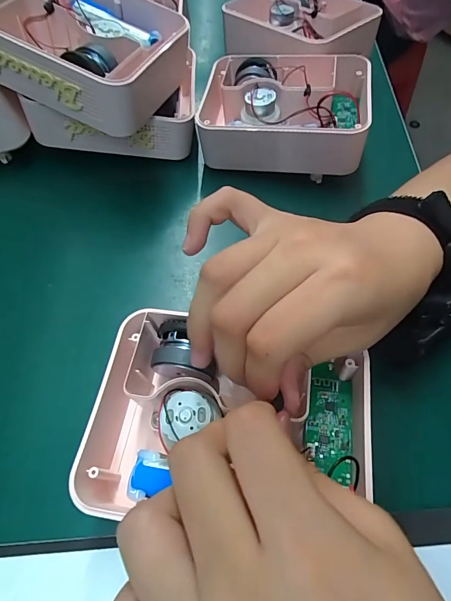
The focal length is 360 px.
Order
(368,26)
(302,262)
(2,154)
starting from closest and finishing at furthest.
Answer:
(302,262) < (2,154) < (368,26)

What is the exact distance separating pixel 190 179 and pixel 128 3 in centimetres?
13.2

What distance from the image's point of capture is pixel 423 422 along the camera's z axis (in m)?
0.233

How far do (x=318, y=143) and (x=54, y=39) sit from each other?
199 millimetres

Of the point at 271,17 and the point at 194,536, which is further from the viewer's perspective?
the point at 271,17

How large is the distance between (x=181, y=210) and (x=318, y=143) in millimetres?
152

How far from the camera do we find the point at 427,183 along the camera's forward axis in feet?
0.878

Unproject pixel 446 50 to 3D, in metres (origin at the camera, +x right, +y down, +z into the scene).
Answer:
(0.888, -1.007, 1.466)

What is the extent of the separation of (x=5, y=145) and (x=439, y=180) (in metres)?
0.329

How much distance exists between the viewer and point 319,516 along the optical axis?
9.5 cm

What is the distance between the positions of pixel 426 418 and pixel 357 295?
150 mm

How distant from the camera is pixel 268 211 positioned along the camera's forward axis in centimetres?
17.1

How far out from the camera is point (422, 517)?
19.2 cm

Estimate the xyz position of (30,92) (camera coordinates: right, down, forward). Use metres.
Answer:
(-0.131, -0.140, 0.245)

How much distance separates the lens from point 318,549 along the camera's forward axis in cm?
8.9

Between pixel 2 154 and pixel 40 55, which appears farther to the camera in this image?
pixel 2 154

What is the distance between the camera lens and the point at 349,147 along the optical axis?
26.3cm

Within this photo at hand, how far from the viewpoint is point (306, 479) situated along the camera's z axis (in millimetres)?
102

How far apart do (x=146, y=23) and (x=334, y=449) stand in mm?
313

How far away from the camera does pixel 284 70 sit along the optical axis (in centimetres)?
30.8

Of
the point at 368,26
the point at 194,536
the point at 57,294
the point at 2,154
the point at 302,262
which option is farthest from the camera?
the point at 57,294

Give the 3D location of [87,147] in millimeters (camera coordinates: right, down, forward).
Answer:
(-111, -122, 292)

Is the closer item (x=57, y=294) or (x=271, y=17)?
(x=271, y=17)
